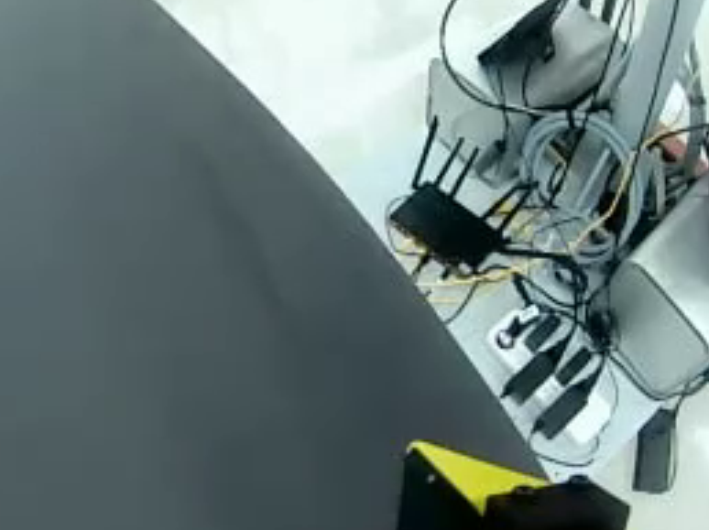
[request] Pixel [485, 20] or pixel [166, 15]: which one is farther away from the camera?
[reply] pixel [485, 20]
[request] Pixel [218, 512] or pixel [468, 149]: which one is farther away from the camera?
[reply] pixel [468, 149]
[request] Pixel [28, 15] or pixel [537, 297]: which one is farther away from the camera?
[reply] pixel [537, 297]
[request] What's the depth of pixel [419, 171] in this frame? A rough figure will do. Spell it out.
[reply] one thousand one hundred eighty-three millimetres
